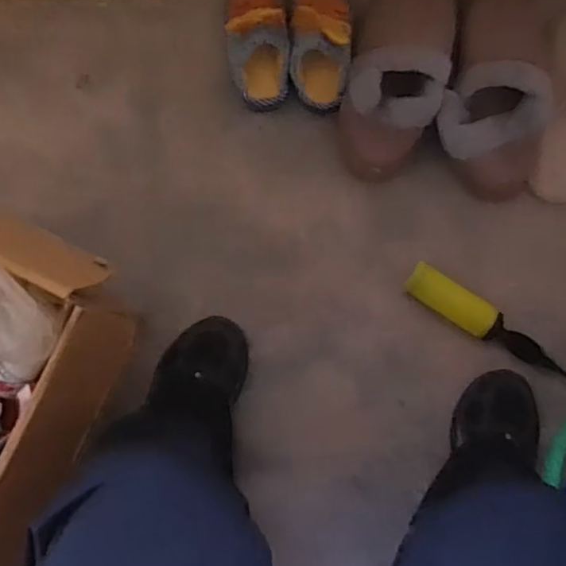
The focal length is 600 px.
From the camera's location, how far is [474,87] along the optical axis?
2.335ft

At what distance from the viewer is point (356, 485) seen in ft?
2.508

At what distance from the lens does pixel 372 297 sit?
30.91 inches

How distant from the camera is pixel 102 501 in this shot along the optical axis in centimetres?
32.9

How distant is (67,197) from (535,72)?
625 millimetres

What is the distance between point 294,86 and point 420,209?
0.228 meters

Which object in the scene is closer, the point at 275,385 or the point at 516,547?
the point at 516,547

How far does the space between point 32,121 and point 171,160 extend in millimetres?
198

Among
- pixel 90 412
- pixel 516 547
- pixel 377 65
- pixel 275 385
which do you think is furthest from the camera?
pixel 275 385

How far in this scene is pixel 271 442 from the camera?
0.800m

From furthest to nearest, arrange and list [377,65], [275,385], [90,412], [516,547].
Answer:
1. [275,385]
2. [377,65]
3. [90,412]
4. [516,547]

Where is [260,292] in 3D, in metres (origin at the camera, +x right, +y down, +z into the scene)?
(-0.030, 0.013, 0.815)

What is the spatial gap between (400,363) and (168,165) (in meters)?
0.402

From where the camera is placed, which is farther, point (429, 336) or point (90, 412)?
point (429, 336)

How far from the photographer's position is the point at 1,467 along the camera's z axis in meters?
0.543

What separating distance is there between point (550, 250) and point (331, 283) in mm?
297

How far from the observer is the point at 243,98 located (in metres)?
0.776

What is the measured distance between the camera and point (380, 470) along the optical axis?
75.7cm

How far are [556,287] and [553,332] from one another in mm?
60

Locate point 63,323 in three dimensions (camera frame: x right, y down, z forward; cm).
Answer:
(-19.8, 3.6, 55.7)

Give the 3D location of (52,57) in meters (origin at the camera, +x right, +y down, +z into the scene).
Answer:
(-0.309, -0.303, 0.810)

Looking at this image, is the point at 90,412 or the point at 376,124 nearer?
the point at 90,412

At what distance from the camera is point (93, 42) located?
800 mm
